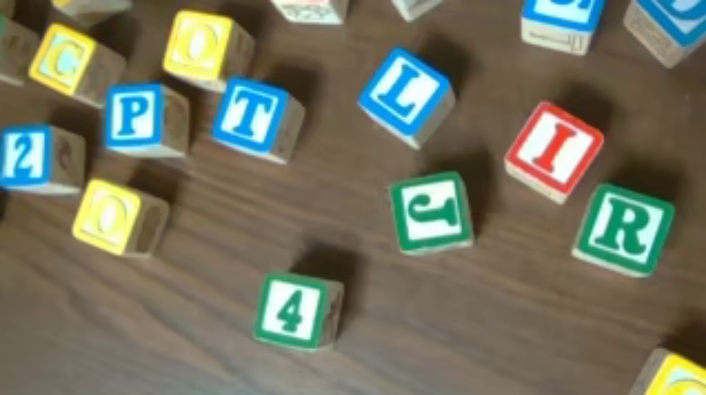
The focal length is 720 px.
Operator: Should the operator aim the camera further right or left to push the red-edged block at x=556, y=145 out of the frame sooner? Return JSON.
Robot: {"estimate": "left"}
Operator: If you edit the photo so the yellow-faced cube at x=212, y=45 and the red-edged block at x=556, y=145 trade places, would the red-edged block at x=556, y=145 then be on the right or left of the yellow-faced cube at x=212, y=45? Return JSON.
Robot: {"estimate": "left"}
